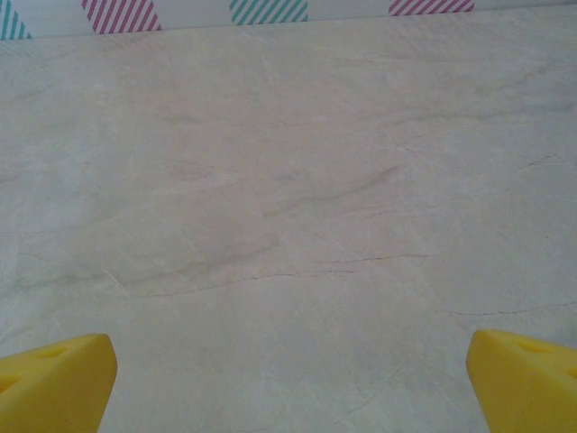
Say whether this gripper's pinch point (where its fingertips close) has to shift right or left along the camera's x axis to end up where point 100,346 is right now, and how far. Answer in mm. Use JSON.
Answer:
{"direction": "left", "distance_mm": 48}

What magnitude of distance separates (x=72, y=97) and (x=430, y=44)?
346mm

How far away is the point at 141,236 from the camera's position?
21.6 centimetres

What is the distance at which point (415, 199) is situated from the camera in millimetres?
215

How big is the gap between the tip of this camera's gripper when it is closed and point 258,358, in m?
0.08

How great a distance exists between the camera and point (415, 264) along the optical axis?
0.19 m

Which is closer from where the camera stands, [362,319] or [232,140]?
[362,319]

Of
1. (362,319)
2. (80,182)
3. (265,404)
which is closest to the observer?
(265,404)

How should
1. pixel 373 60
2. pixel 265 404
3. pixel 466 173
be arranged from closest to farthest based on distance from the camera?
pixel 265 404 → pixel 466 173 → pixel 373 60

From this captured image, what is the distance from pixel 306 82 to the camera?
312mm

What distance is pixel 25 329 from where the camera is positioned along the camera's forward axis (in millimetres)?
183

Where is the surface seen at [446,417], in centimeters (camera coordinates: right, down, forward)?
(6.5, 8.0, 14.1)

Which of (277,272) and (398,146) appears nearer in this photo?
(277,272)

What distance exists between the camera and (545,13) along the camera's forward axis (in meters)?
0.35

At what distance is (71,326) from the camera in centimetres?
18.2

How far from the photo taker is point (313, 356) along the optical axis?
0.527ft

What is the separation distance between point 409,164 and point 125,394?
20.7cm

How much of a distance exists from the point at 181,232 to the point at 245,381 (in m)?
0.10

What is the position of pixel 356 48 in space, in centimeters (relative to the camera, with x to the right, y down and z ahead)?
(7.1, -16.5, 34.4)

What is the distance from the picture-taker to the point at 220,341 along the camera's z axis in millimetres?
170

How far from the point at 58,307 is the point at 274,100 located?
0.22 metres

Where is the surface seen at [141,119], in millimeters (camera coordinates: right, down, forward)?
(-121, -84, 300)

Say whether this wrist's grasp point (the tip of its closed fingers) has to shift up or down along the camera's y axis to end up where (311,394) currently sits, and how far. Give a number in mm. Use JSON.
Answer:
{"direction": "down", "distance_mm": 41}

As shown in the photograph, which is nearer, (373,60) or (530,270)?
(530,270)

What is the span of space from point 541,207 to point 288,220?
0.15 m

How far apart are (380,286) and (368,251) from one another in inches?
0.87

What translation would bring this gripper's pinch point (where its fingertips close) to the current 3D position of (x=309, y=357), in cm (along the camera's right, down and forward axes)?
(1.0, 2.8, 6.8)
